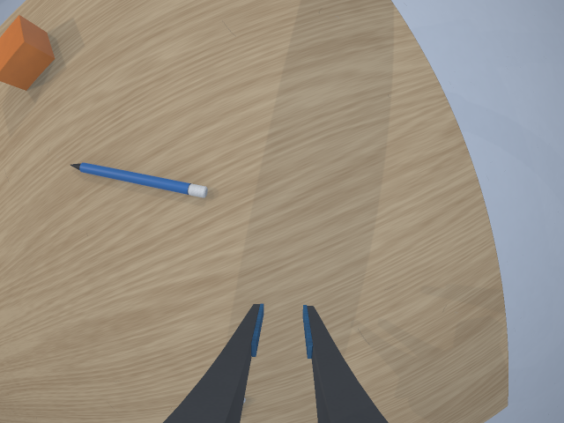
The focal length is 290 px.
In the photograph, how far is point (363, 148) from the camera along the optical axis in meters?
0.214

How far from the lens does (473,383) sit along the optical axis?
9.07 inches

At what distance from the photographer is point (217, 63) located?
209 millimetres

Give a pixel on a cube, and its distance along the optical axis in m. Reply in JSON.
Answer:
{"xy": [24, 53], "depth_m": 0.166}

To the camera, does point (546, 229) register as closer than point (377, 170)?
No

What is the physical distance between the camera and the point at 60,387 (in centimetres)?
23.2

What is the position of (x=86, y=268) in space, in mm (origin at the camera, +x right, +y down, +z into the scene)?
(-182, 53, 221)

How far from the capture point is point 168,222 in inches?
8.56

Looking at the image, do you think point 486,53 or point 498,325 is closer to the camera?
point 498,325

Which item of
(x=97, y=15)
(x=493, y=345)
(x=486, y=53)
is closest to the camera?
(x=97, y=15)

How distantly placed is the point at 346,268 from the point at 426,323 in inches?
3.87

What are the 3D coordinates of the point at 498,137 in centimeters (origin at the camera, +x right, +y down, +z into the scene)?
(90.0, -30.6, 92.4)

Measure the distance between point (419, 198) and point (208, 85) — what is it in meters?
0.194

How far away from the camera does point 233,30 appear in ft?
0.677

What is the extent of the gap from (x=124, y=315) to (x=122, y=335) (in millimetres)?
23

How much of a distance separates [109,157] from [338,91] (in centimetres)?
20.0

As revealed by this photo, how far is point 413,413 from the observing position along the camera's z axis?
0.761 feet

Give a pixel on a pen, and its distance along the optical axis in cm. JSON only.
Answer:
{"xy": [143, 179], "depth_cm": 20.6}

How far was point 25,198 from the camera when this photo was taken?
216 millimetres
